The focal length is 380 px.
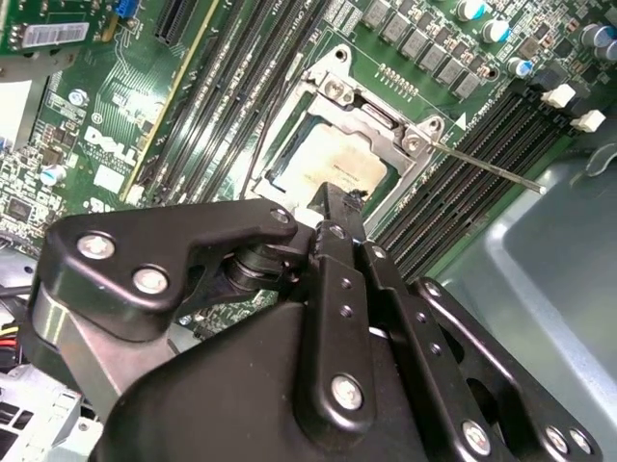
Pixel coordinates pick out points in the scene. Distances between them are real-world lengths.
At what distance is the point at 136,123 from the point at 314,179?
91 millimetres

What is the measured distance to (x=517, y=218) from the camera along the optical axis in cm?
20.3

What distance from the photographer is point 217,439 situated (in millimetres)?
53

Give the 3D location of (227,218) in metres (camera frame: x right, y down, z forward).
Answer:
(-0.020, -0.003, 0.097)

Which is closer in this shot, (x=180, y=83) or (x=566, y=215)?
(x=180, y=83)

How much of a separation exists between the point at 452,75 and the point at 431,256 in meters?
0.10

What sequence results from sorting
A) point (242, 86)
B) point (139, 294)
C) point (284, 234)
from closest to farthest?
point (139, 294) < point (284, 234) < point (242, 86)

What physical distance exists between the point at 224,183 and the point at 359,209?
0.258 ft

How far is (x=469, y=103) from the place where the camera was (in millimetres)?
178

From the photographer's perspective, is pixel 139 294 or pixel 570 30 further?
pixel 570 30

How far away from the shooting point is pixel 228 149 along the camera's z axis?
188 mm

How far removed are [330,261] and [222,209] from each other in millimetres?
31

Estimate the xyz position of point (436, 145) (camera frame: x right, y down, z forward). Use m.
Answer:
(0.061, -0.040, 0.181)

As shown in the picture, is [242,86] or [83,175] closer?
[242,86]

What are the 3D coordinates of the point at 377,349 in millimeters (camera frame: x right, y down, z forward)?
(16, 28, 88)

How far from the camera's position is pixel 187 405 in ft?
0.18

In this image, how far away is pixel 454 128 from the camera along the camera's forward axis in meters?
0.18

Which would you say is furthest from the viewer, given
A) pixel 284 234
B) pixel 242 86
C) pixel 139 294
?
pixel 242 86

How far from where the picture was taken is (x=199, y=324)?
9.83 inches

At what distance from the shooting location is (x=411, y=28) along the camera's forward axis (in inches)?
6.38

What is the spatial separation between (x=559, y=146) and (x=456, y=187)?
53mm

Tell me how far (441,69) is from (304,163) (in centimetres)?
7.4

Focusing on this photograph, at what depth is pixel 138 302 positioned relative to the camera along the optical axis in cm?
6.3
